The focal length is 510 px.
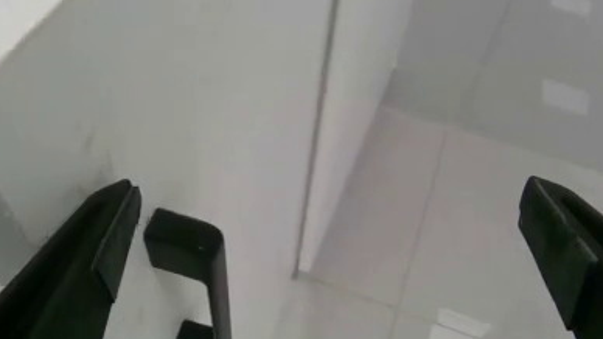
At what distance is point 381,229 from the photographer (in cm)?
94.3

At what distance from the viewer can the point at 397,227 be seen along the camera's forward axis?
947 millimetres

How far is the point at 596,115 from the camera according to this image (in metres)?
1.022

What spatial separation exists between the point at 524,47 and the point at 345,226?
48.3cm

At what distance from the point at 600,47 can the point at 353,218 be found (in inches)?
21.40

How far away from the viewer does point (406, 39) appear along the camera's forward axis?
3.445ft

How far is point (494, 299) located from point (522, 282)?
0.226ft

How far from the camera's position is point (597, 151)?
3.526 ft

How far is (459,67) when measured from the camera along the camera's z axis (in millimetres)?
1056

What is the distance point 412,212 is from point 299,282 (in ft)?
0.876

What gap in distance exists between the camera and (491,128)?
1.131 m

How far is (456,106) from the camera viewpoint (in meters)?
1.127

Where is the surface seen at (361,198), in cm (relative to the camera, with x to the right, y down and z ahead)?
(11.6, 5.9, 98.9)

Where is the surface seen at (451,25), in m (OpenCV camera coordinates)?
(0.289, -0.276, 1.002)

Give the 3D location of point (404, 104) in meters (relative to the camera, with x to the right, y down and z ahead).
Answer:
(0.235, -0.144, 1.173)

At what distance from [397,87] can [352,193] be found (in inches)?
11.66

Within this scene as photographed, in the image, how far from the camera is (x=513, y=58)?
3.289 feet

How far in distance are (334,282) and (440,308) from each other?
0.184 meters
